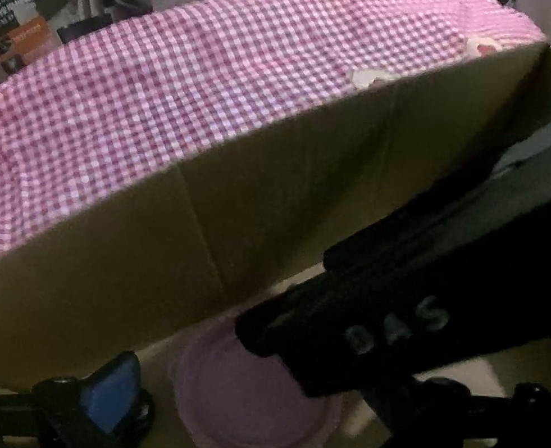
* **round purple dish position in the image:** x=246, y=416
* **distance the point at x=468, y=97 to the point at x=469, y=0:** 28.6 centimetres
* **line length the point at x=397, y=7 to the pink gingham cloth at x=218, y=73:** 17.2 centimetres
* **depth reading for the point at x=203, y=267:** 16.6 centimetres
